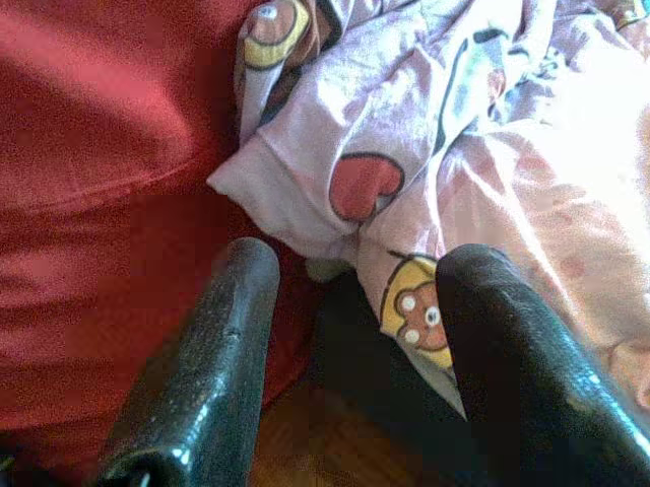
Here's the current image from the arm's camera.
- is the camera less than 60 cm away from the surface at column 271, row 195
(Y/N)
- Y
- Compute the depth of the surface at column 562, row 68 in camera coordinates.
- 38.5 cm
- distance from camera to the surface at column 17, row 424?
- 31.1 cm
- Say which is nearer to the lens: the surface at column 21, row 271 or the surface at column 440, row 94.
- The surface at column 21, row 271
